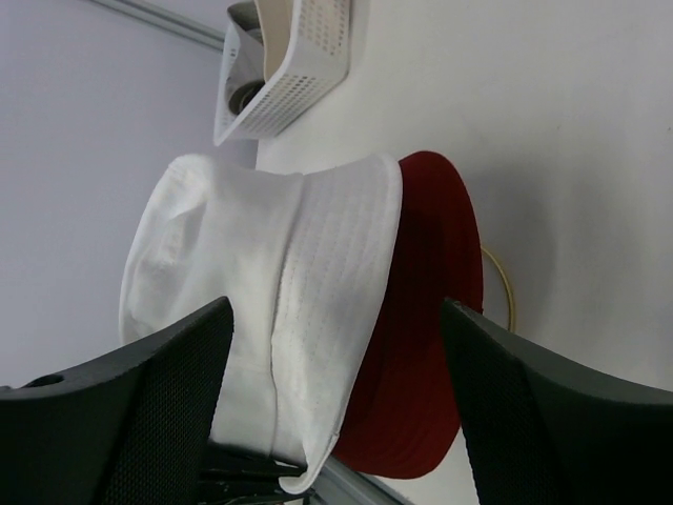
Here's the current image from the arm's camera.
Which way must the red hat @ 401,423 move to reach the white hat @ 296,246, left or right? Return JSON. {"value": "left"}
Which vertical direction in the frame gets the white hat @ 296,246 over to the red hat @ 401,423? Return JSON. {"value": "down"}
Does the gripper overshoot the white hat @ 296,246 with its fingertips when it advances 1.2 inches in its pointing direction? Return JSON. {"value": false}
